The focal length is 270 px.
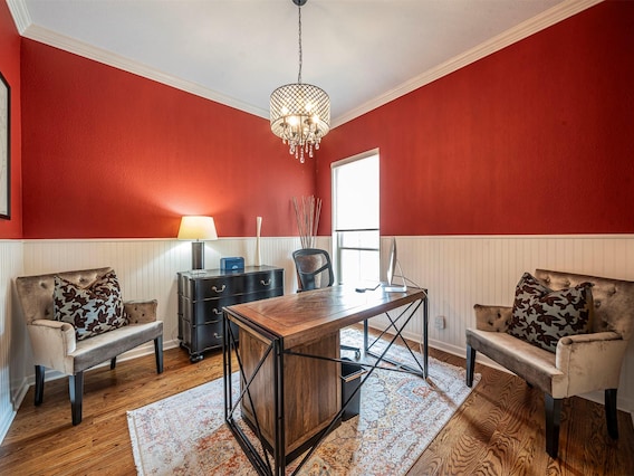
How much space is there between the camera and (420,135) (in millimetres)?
3014

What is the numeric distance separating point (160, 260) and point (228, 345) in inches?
68.6

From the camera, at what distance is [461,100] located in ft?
8.77

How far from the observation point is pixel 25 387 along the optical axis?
7.14ft

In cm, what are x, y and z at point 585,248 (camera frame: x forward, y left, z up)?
(200, -202, -8)

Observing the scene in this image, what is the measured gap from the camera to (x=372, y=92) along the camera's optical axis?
330 cm

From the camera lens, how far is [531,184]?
7.40ft

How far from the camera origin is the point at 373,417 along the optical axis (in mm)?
1804

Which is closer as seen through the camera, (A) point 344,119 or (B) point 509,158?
(B) point 509,158

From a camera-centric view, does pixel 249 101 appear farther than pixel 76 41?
Yes

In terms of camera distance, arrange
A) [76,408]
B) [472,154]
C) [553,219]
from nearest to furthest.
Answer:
[76,408] < [553,219] < [472,154]

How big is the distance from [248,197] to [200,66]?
152 cm

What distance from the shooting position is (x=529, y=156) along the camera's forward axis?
2.26 metres

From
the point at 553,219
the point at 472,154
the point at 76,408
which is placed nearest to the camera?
the point at 76,408

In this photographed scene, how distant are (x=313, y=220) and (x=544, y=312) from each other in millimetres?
3048

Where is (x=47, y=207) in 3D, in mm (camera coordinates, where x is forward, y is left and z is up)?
(2392, 2341, 267)

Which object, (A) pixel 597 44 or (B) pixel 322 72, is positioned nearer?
(A) pixel 597 44

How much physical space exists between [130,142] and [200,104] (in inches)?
36.2

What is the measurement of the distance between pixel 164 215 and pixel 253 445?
242cm

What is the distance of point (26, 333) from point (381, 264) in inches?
135

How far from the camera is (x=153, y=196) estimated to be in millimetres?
2933

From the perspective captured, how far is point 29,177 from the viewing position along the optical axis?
2.32 m

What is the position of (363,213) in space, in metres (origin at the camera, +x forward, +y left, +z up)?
(3.79, -0.65, 0.34)
